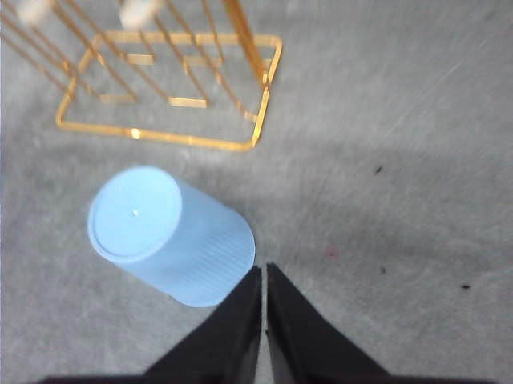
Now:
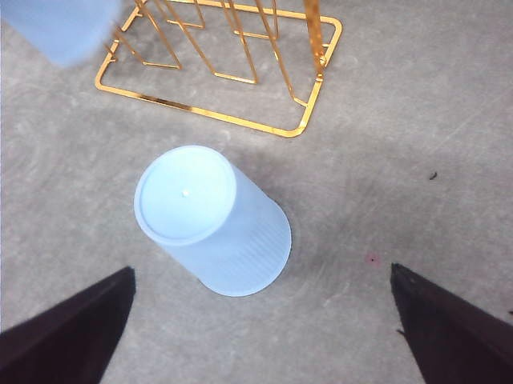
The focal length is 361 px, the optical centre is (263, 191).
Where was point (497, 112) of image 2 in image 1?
[429, 104]
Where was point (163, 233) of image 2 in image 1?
[117, 249]
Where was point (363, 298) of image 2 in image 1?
[326, 292]
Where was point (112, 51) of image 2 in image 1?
[70, 92]
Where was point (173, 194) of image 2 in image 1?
[125, 212]
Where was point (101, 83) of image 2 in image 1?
[62, 122]
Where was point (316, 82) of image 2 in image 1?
[263, 97]
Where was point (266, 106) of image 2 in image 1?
[220, 124]
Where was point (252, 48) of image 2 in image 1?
[201, 73]
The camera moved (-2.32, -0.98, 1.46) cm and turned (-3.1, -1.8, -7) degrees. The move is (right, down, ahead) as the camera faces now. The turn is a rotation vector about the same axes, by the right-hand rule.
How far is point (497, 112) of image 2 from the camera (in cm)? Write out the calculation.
Same point in image 1: (429, 104)
Lens distortion: small
With the camera's turn undone = (429, 104) rotated by (3.1, 1.8, 7) degrees = (456, 104)
Disparity in x = 456 − 497 = -41 px
Pixels from centre = 456 − 263 = 193 px
Depth = (focal length × move right − pixels from centre × move ahead) ÷ disparity = (361 × (-2.32) − 193 × 1.46) ÷ (-41) = (-837.52 − 281.78) ÷ (-41) = -1119.3 ÷ (-41) = 27.3 cm
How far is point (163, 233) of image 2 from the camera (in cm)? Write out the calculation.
Same point in image 1: (117, 249)
Lens distortion: small
With the camera's turn undone = (117, 249) rotated by (3.1, 1.8, 7) degrees = (126, 211)
Disparity in x = 126 − 163 = -37 px
Pixels from centre = 126 − 263 = -137 px
Depth = (focal length × move right − pixels from centre × move ahead) ÷ disparity = (361 × (-2.32) − (-137) × 1.46) ÷ (-37) = (-837.52 − (-200.02)) ÷ (-37) = -637.5 ÷ (-37) = 17.2 cm
